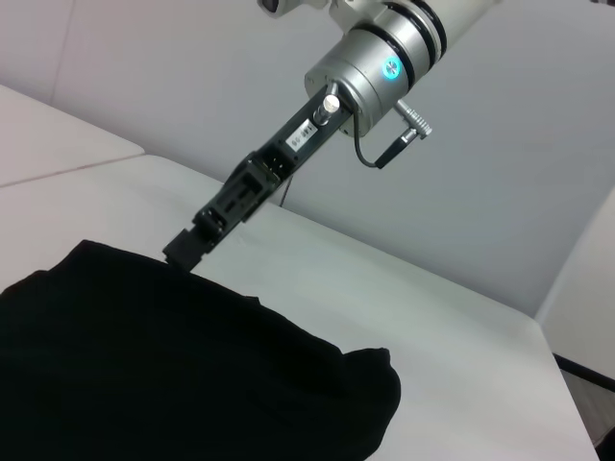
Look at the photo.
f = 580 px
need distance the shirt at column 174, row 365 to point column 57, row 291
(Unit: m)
Around 0.097 m, point to point.
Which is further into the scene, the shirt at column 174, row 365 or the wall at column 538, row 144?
The wall is further away.
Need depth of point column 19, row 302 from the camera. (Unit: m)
Looks like 0.370 m.
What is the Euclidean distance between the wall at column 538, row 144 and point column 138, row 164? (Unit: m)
0.487 m or so.
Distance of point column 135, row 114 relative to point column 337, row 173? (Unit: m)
About 0.284 m, straight-line.
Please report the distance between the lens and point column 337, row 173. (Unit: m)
Roughly 0.768 m.
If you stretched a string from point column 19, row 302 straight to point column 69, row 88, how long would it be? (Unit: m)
Around 0.510 m, point to point.
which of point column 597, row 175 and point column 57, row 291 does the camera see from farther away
Farther: point column 597, row 175
